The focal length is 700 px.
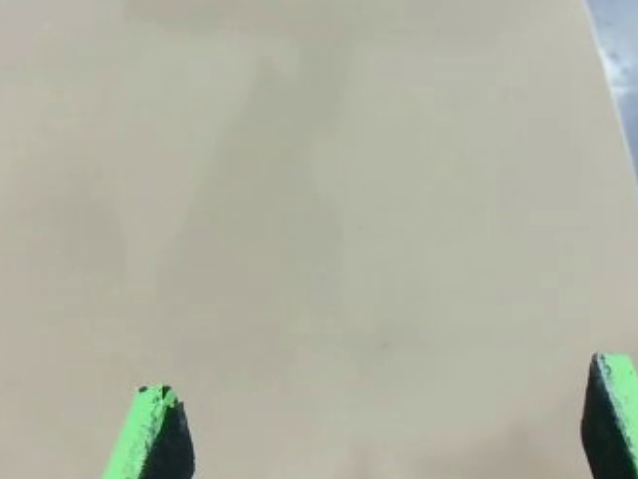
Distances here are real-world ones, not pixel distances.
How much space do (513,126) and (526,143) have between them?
0.018 meters

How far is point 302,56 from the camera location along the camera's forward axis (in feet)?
1.867

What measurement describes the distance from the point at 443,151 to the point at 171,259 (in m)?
0.225

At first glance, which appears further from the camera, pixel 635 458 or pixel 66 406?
pixel 66 406

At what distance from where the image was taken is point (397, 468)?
464 mm

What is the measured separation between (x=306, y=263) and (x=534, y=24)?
28.7 centimetres

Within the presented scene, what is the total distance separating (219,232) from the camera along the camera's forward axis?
52.6 cm

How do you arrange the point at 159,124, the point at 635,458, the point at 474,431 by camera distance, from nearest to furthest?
the point at 635,458, the point at 474,431, the point at 159,124

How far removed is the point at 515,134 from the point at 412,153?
8.5cm

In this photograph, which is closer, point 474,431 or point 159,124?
point 474,431

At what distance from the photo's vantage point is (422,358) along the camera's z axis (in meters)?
0.487

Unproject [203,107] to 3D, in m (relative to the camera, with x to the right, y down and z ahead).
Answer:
(-0.094, -0.108, 0.560)

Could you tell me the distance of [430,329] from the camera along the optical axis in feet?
1.618

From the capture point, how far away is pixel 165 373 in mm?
495

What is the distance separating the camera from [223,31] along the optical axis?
1.911 ft

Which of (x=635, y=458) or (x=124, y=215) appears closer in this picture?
(x=635, y=458)

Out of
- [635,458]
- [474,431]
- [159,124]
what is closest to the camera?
[635,458]

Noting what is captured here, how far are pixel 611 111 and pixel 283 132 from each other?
271 millimetres

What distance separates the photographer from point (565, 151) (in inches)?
20.84

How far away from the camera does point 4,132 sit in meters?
0.569

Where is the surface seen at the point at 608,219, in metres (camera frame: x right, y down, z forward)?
(0.223, -0.015, 0.510)

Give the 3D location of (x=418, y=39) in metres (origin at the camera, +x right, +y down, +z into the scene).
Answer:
(0.084, -0.167, 0.567)

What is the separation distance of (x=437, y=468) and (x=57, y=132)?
0.407 metres
